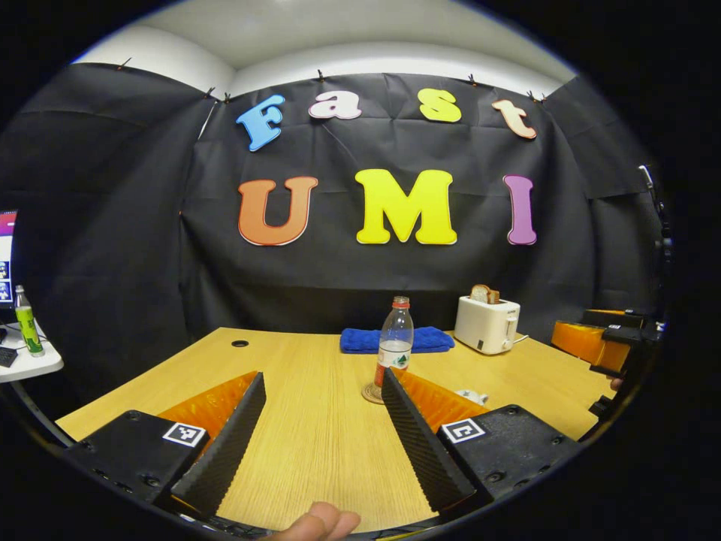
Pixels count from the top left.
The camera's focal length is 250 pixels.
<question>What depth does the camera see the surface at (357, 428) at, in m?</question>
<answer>approx. 0.280m</answer>
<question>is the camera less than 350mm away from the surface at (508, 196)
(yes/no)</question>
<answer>no</answer>
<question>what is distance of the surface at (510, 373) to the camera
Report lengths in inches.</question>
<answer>approx. 16.9in</answer>
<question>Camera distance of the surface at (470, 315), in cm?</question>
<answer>approx. 64.9cm</answer>
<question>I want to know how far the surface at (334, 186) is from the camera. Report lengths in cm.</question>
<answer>approx. 75.6cm</answer>
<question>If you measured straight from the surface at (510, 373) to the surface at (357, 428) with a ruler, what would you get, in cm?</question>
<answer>approx. 39.0cm</answer>
